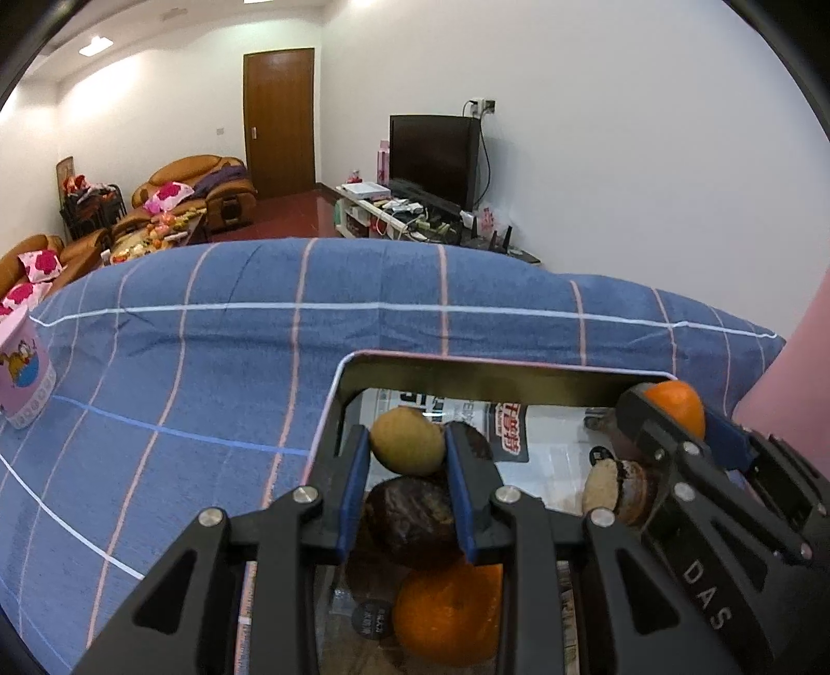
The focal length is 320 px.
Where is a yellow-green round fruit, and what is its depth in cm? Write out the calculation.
Position in the image: (407, 442)
Opposite edges: (370, 441), (444, 441)
Apparent span = 444 - 370 = 74 px
Actual span: about 2.7 cm
Depth = focal length * actual span / apparent span = 320 * 2.7 / 74 = 11.7 cm
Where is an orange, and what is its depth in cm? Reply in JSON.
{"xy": [446, 618], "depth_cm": 7.4}
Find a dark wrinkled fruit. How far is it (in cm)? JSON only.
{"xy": [413, 520], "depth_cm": 9.1}
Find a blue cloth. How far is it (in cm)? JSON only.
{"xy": [208, 364], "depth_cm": 18.4}
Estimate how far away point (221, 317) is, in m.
0.19
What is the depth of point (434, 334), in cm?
18.6
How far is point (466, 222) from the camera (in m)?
1.26
